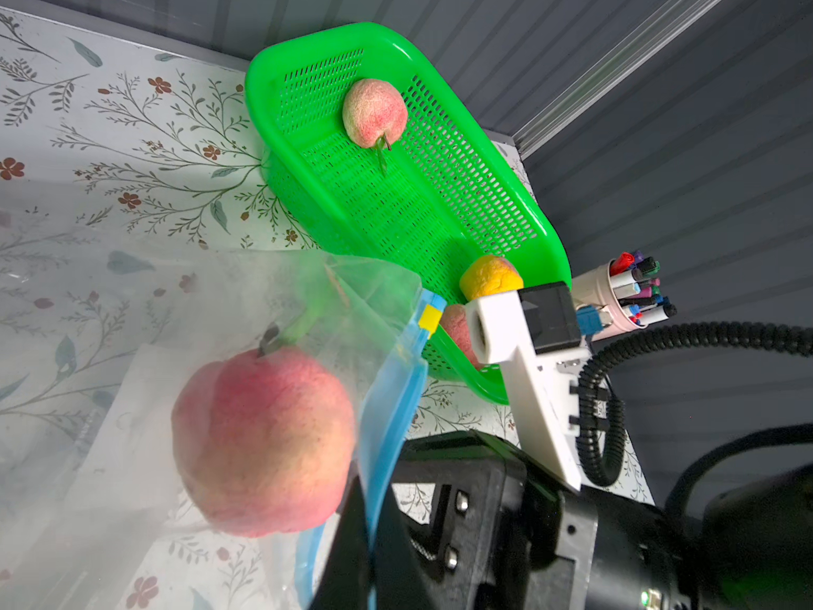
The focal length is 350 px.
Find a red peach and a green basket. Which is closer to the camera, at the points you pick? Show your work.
Red peach: at (376, 114), depth ≈ 39.4 cm
Green basket: at (450, 208), depth ≈ 48.8 cm
Comparison: 39.4 < 48.8
Answer: red peach
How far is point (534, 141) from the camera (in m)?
0.709
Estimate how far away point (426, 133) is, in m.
0.453
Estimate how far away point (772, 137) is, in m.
0.465
